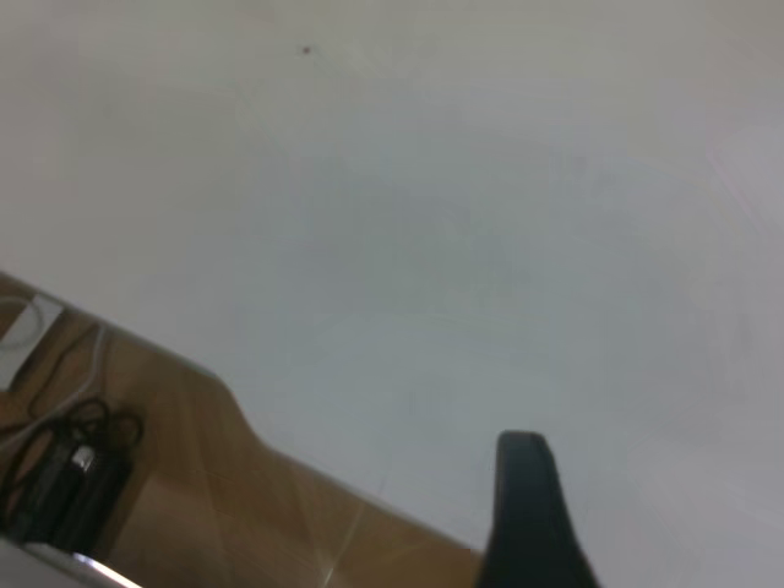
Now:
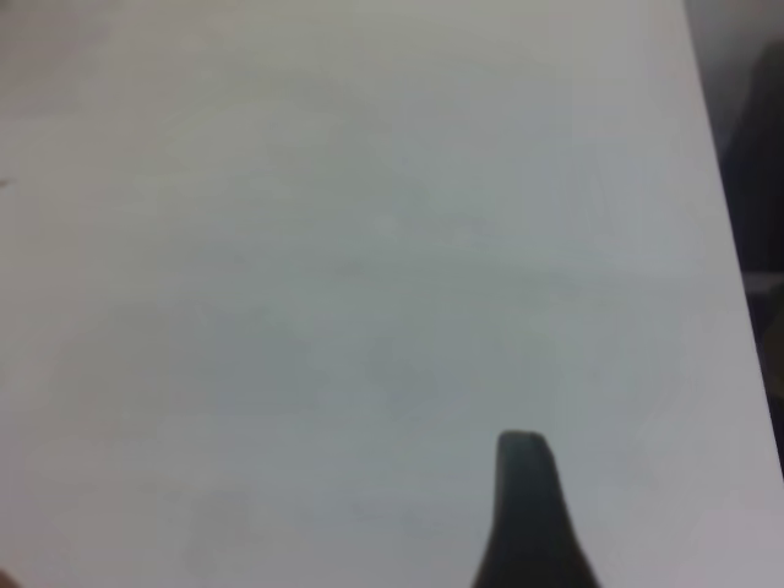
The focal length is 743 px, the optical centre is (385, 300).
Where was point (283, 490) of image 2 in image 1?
[487, 416]
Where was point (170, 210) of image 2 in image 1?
[456, 114]
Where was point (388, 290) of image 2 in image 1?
[651, 256]
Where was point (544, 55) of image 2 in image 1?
out of view
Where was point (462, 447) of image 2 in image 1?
[680, 440]
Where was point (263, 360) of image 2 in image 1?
[503, 287]
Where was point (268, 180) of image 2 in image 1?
[559, 108]
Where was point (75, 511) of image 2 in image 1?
[302, 367]
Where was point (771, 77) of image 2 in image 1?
out of view
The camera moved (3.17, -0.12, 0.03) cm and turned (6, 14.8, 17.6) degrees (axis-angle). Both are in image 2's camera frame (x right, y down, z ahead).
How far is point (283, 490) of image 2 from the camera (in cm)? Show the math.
Same point in image 1: (487, 416)
Lens distortion: small
Corrected for the turn = (487, 416) rotated by (-6, -14.8, -17.6) degrees = (340, 488)
Disparity in x = 340 - 283 = 57 px
Pixels from centre = 340 - 385 = -45 px
Depth = (focal length × move right - pixels from centre × move ahead) / disparity = (743 × 3.17 - (-45) × 0.03) / 57 = (2355.31 - (-1.35)) / 57 = 2356.66 / 57 = 41.3 cm
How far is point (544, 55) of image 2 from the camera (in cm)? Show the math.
Same point in image 1: out of view, so can't triangulate
Depth by eye ≈ 61.5 cm
